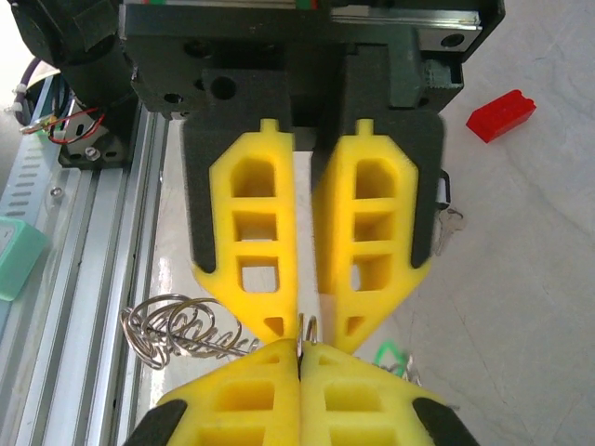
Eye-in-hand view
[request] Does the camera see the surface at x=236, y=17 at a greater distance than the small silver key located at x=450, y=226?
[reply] No
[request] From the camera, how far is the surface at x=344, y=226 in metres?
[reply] About 0.093 meters
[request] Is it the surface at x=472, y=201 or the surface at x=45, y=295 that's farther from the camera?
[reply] The surface at x=472, y=201
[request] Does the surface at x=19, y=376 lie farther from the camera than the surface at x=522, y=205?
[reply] No
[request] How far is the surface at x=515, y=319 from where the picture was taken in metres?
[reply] About 0.293 meters
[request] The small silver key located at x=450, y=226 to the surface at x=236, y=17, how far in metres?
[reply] About 0.298 meters
